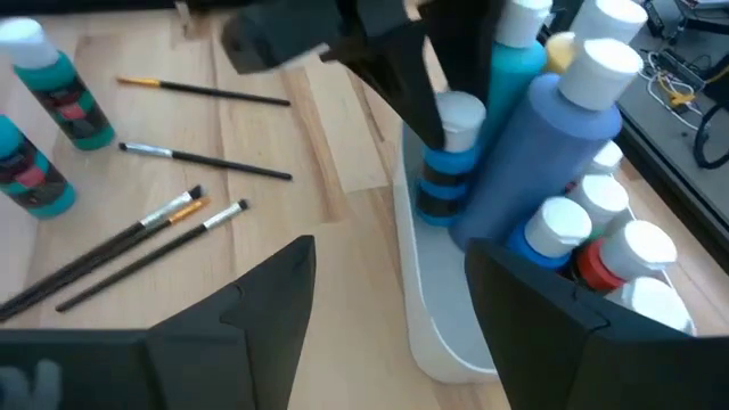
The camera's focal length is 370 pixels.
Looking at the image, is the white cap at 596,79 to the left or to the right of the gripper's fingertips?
right

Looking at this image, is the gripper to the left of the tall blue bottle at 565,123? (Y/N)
Y

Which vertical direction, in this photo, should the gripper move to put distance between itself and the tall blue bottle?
down

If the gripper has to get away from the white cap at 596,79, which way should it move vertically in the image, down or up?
down

